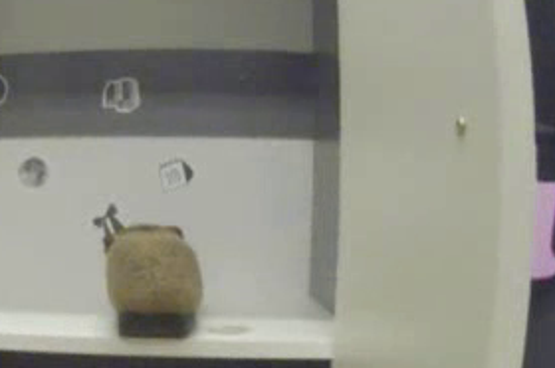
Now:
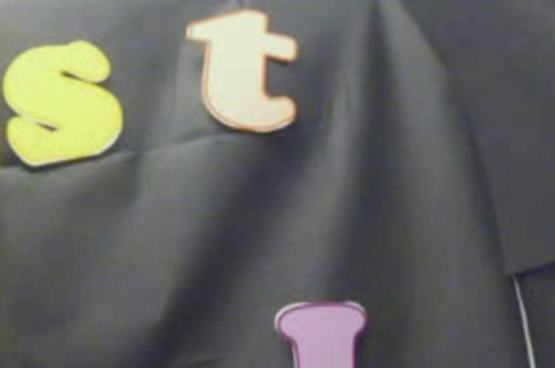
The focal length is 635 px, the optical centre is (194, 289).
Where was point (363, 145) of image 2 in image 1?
out of view
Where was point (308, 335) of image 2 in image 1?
hidden
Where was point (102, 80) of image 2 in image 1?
out of view
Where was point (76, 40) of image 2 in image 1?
out of view
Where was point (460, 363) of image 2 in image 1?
out of view
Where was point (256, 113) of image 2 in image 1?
out of view
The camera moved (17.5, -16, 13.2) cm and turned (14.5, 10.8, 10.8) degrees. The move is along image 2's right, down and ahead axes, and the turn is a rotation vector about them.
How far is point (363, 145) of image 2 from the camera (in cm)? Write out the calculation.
Same point in image 1: out of view, so can't triangulate
Estimated depth ≈ 100.0 cm
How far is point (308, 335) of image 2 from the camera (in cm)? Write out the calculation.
Same point in image 1: hidden, so can't triangulate
Estimated depth ≈ 92.9 cm
